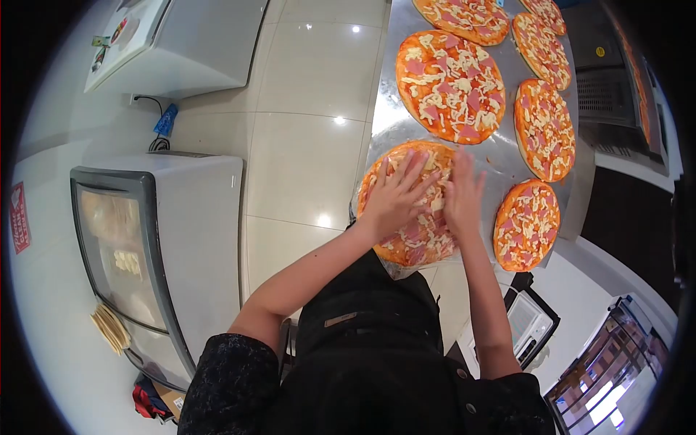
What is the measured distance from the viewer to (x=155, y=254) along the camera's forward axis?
50.8 cm

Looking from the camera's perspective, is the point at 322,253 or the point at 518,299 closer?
the point at 322,253

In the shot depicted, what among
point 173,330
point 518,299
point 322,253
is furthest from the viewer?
point 518,299

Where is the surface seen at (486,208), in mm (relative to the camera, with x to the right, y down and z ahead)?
(298, -48, 419)

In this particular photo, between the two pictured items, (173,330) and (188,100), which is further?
(188,100)

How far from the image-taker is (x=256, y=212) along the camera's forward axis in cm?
125.3

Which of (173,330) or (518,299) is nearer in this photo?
(173,330)

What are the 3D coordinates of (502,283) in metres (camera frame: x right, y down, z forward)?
(1.010, 0.349, 1.191)

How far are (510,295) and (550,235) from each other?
0.877 m

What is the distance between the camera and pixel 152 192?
447 millimetres

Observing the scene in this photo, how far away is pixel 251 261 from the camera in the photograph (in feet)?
4.478

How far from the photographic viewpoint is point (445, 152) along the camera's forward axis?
1.224 ft

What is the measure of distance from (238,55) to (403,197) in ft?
4.146

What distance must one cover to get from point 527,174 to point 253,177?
4.148 ft

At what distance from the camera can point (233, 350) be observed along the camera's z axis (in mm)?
184

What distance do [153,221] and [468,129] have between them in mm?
858

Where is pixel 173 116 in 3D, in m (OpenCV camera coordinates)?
(-1.205, -0.774, 0.995)

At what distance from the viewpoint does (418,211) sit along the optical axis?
0.384 m

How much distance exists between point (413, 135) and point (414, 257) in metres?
0.242

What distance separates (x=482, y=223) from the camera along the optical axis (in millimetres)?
425

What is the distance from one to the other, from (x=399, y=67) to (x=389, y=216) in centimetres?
28.5

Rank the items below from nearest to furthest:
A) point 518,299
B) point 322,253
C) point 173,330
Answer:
1. point 322,253
2. point 173,330
3. point 518,299

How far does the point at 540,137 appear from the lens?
13.57 inches
